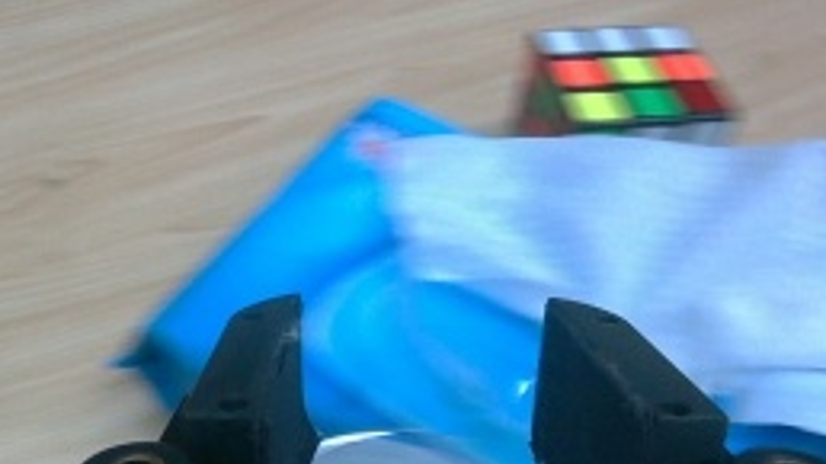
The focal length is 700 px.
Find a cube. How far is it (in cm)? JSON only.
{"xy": [619, 81], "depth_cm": 23.9}
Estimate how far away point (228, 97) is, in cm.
31.8
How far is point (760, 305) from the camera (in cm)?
23.8
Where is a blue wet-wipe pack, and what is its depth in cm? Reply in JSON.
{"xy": [421, 353], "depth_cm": 22.8}
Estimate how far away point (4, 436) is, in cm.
21.6
